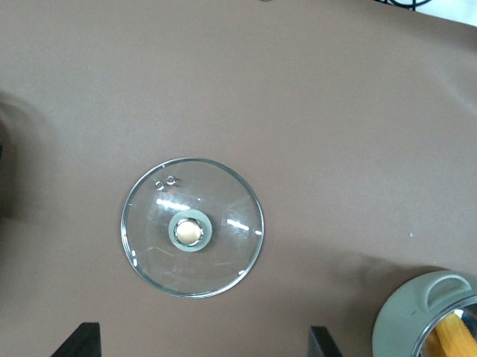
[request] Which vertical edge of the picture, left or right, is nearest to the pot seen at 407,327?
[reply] Right
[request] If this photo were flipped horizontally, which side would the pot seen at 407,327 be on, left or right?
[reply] Left
